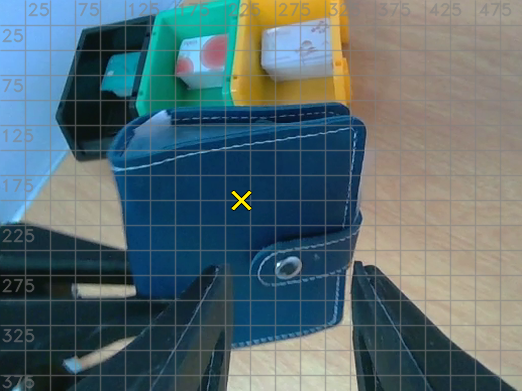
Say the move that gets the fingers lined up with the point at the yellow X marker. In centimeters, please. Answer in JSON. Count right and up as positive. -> {"right_cm": -1.5, "up_cm": 0.5}
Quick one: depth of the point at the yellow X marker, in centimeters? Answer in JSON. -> {"result_cm": 12.0}
